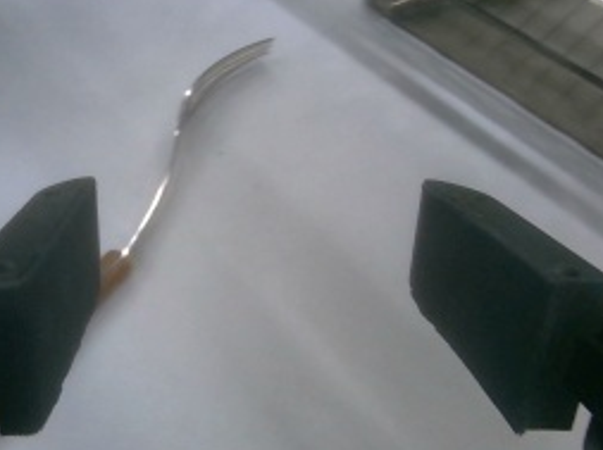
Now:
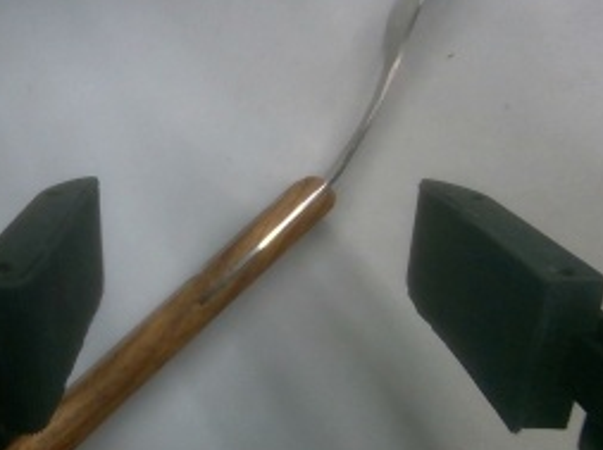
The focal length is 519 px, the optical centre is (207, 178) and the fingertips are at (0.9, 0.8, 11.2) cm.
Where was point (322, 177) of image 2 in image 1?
[122, 250]
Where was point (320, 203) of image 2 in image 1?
[116, 271]
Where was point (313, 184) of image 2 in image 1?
[114, 256]
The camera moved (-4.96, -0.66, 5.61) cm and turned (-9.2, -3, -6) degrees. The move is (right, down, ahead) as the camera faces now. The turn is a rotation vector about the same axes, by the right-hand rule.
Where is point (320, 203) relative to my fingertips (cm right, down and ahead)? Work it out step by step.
In image 1: (116, 271)
Lens distortion: small
Corrected for the turn = (116, 271) rotated by (9.2, 3, 6) degrees = (140, 178)
Parallax in x = 140 - 320 = -180 px
Pixels from centre = 140 - 207 = -67 px
Depth = (focal length × move right - pixels from centre × move ahead) / parallax = (519 × (-4.96) - (-67) × 5.61) / (-180) = (-2574.24 - (-375.87)) / (-180) = -2198.37 / (-180) = 12.2 cm
Right of the camera = (x - centre x) × depth / focal length = (320 - 207) × 12.2 / 519 = 2.7 cm
Down from the camera = (y - centre y) × depth / focal length = (203 - 178) × 12.2 / 519 = 0.6 cm
From the fingertips = (right, down, depth) - fingertips = (2.7, 0.6, 12.2) - (0.9, 0.8, 11.2) = (1.8, -0.2, 1.0) cm
Between the fingers? maybe
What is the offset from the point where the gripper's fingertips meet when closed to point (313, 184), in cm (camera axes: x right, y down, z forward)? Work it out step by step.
In image 1: (114, 256)
Lens distortion: small
Corrected for the turn = (114, 256) rotated by (9.2, 3, 6) degrees = (139, 163)
Parallax in x = 139 - 313 = -174 px
Pixels from centre = 139 - 207 = -68 px
Depth = (focal length × move right - pixels from centre × move ahead) / parallax = (519 × (-4.96) - (-68) × 5.61) / (-174) = (-2574.24 - (-381.48)) / (-174) = -2192.76 / (-174) = 12.6 cm
Right of the camera = (x - centre x) × depth / focal length = (313 - 207) × 12.6 / 519 = 2.6 cm
Down from the camera = (y - centre y) × depth / focal length = (184 - 178) × 12.6 / 519 = 0.1 cm
From the fingertips = (right, down, depth) - fingertips = (2.6, 0.1, 12.6) - (0.9, 0.8, 11.2) = (1.7, -0.7, 1.4) cm
Between the fingers? maybe
